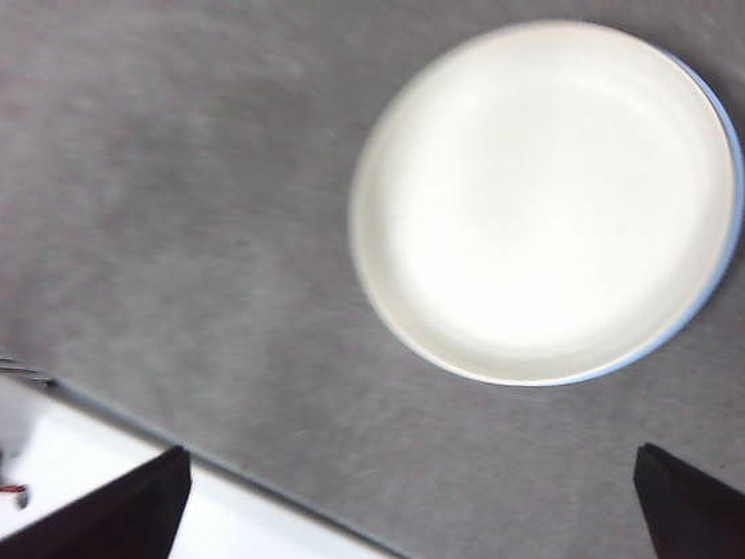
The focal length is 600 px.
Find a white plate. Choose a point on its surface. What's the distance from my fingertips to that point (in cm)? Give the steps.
Where the fingertips would meet: at (417, 465), depth ≈ 12.3 cm
White plate: at (550, 188), depth ≈ 35.3 cm
Forward = object depth - fingertip depth = 35.3 - 12.3 = 23.0 cm
Right of the fingertips ≈ 7.9 cm
Down from the fingertips ≈ -10.7 cm
Straight-line distance = √(forward² + right² + down²) = √(23.0² + 7.9² + (-10.7)²) = 26.6 cm
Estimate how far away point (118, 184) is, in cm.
50.4
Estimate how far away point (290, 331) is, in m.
0.416
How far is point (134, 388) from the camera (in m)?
0.467
